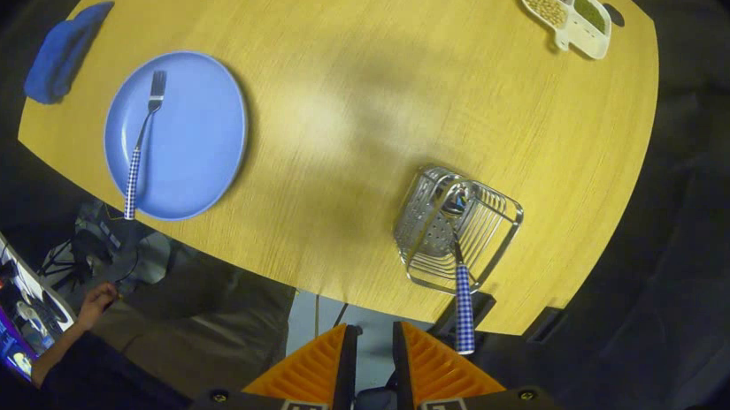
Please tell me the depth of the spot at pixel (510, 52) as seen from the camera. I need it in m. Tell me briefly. Estimated at 0.269 m.
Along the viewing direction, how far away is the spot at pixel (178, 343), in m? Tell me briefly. It's about 0.300 m away.
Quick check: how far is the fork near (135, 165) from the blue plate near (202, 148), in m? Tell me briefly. Close to 0.094 m.
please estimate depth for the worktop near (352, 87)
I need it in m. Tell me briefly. 0.279 m, roughly.
